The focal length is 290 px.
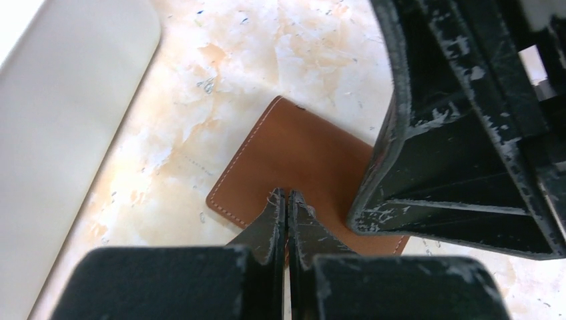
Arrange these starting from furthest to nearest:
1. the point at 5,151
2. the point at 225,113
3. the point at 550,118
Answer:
1. the point at 225,113
2. the point at 5,151
3. the point at 550,118

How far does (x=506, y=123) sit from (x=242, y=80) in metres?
0.16

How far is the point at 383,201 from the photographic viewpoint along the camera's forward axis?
0.393 feet

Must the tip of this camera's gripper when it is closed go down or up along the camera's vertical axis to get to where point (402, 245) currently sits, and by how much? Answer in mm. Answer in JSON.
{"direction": "down", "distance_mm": 27}

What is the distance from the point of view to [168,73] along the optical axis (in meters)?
0.20

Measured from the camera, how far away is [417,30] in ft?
0.20

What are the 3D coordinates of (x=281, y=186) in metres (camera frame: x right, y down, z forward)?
(-0.003, 0.015, 0.164)

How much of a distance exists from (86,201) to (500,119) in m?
0.21

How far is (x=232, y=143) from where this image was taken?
0.600 feet

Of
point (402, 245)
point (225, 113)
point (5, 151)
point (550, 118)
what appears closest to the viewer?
point (550, 118)

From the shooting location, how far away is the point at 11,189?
0.414 feet

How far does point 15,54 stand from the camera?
113 millimetres

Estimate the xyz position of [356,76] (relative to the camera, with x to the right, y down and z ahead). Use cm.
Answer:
(4.6, -5.6, 19.3)

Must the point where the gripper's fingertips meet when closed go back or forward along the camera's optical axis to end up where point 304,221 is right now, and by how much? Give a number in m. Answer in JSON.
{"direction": "back", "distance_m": 0.048}

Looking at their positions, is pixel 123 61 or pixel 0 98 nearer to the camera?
pixel 0 98

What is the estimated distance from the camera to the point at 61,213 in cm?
15.6

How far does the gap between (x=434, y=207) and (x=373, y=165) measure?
0.099 feet

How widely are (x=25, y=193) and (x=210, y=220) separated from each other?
0.09 meters

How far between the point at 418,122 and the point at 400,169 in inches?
1.23

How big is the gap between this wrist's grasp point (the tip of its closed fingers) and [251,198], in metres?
0.03

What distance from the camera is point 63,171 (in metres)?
0.15

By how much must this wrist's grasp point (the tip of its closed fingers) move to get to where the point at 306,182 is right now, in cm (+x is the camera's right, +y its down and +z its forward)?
(1.1, -0.7, 1.5)

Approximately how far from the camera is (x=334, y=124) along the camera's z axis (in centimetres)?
18.5

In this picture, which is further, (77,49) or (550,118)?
(77,49)

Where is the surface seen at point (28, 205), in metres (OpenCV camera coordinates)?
(-0.124, 0.021, 0.136)

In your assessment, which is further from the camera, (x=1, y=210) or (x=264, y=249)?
(x=1, y=210)

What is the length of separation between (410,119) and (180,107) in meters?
0.16
